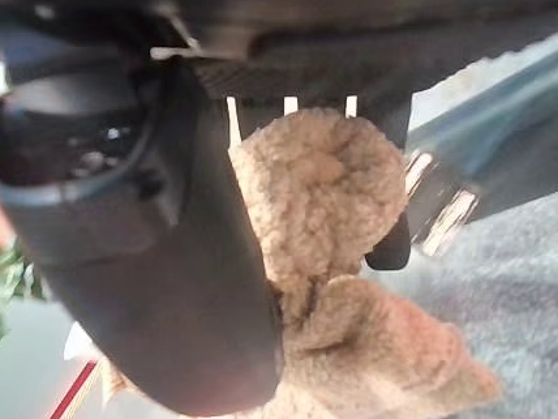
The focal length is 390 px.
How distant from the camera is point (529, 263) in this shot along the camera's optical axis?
0.212m

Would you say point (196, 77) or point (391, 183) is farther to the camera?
point (391, 183)

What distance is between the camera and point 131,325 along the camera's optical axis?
0.066 meters

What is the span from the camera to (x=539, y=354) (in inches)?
7.75

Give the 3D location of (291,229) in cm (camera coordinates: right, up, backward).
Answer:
(0.3, -0.4, -8.8)

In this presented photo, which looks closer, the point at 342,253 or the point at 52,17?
the point at 52,17

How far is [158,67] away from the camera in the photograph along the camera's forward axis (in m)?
0.058

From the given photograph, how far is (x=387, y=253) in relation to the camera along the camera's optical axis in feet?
0.387

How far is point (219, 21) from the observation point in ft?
0.184

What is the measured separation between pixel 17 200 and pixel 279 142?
0.172 feet

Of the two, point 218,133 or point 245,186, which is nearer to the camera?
point 218,133

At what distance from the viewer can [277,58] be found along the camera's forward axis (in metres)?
0.062

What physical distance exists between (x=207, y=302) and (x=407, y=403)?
6.8 centimetres

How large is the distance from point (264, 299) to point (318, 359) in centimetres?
2.9

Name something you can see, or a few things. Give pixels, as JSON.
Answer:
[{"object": "fuzzy cloth", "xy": [344, 260]}]

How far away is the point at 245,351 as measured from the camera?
0.078 metres

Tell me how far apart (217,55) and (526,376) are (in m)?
0.221

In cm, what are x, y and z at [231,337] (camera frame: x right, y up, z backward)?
(-0.9, -2.4, -7.5)
